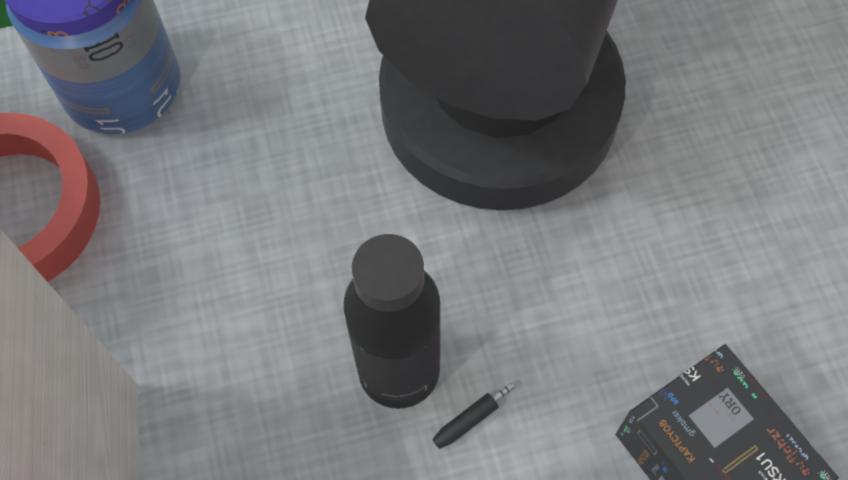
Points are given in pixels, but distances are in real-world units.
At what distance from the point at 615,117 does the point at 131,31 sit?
26.5cm

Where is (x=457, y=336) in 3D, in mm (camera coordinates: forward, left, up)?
(568, -18, -52)

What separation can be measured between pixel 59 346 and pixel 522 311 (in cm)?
24.7

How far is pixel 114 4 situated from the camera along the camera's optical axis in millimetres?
532

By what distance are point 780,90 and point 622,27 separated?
102mm

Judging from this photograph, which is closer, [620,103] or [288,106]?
[620,103]

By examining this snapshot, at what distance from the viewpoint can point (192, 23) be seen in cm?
65.6

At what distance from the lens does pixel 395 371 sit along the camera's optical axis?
0.493m

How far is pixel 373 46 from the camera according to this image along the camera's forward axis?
0.647 meters

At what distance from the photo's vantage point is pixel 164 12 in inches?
25.98

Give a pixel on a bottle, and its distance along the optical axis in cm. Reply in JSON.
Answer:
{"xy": [393, 322], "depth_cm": 45.1}

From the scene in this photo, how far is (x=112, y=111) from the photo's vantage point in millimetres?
595

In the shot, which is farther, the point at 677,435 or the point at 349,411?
the point at 349,411

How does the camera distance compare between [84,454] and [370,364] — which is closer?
[84,454]

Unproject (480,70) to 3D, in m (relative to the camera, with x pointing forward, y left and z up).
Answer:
(0.494, -0.026, 0.079)

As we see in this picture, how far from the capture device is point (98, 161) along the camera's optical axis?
61.6 cm

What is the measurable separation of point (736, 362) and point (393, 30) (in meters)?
0.229

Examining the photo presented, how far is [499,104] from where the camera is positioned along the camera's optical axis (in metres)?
0.514
